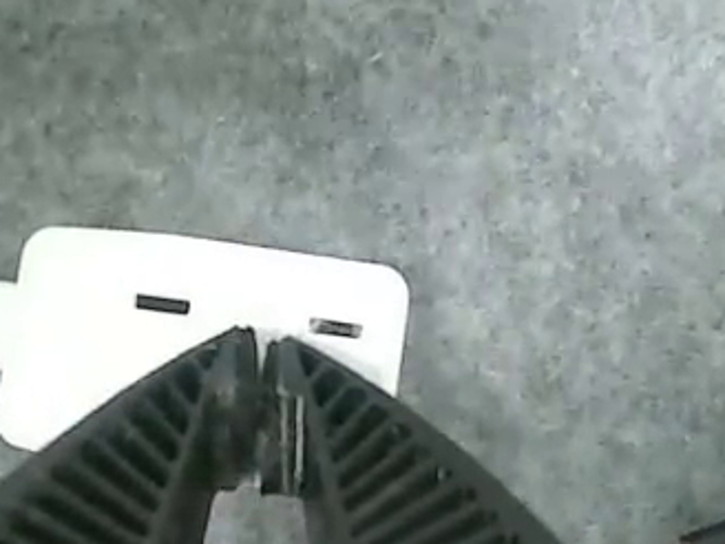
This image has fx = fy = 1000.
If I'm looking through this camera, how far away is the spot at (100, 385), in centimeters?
13.4cm
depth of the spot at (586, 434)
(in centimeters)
15.8cm
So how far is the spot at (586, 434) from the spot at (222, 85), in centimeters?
7.7cm
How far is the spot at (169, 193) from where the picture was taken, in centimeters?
14.6cm
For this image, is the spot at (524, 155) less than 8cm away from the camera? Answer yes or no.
no
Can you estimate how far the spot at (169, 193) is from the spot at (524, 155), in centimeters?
5.6cm
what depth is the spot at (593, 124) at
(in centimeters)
16.0cm
